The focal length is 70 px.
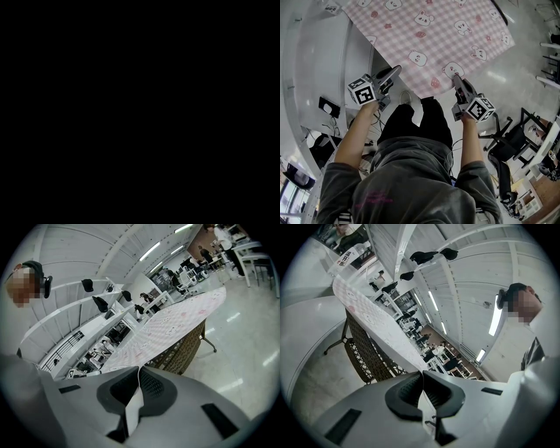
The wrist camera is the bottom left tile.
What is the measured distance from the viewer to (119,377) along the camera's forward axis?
6.9cm

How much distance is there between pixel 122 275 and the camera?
6.073 feet

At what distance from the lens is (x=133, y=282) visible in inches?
97.36

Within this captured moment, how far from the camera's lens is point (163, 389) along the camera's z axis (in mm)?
56

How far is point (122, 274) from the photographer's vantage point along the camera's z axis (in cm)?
179.3

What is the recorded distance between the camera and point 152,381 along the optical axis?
0.239ft

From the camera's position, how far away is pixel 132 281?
7.933 ft

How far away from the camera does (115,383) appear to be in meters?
0.060
